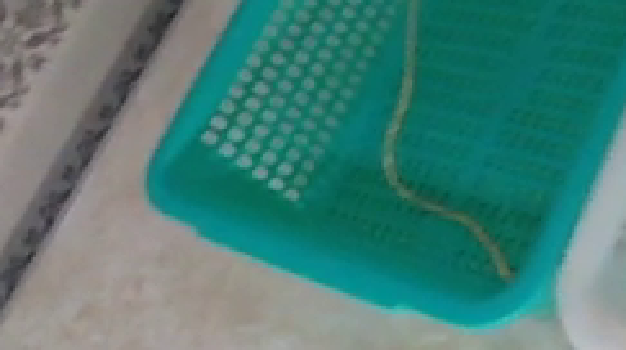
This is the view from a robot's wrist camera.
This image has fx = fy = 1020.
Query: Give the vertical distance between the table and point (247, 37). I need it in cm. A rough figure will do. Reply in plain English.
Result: Relative to the table, the height of point (247, 37) is 10 centimeters.
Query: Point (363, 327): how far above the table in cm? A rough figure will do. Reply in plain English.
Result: Measured up from the table, point (363, 327) is at 0 centimeters.
